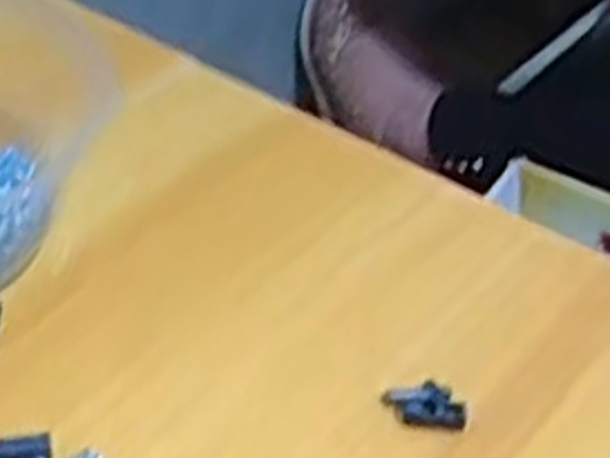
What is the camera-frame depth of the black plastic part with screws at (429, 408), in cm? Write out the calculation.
Opposite edges: (380, 400), (466, 407)
Real size parallel to the image plane ≈ 2.6 cm
Apparent size = √((466 - 380)² + (407 - 400)²) = 86 px
Focal length ≈ 1360 px
Depth = focal length × real size / apparent size = 1360 × 2.6 / 86 = 41.1 cm
